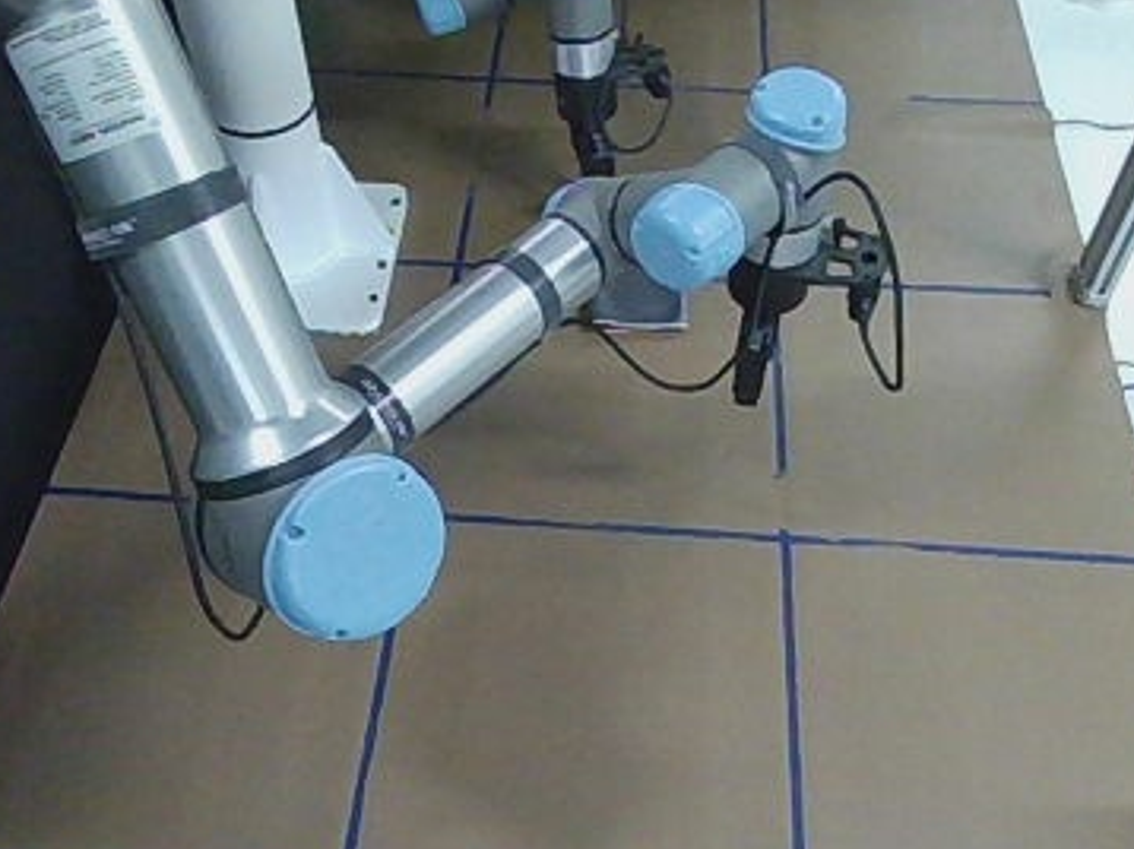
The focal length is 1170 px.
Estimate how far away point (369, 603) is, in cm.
71.0
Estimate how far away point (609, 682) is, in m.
1.14
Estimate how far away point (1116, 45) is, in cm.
194.9
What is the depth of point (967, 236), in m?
1.52
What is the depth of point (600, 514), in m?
1.26
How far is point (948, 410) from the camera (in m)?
1.35
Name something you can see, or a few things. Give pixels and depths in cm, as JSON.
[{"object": "pink towel with white edge", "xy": [631, 299], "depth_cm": 143.0}]
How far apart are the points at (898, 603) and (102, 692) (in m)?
0.79
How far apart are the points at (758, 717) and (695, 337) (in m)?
0.51
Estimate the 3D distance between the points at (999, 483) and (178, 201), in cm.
95.6
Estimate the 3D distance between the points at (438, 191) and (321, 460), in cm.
98.4
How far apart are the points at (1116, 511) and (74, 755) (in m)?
1.09
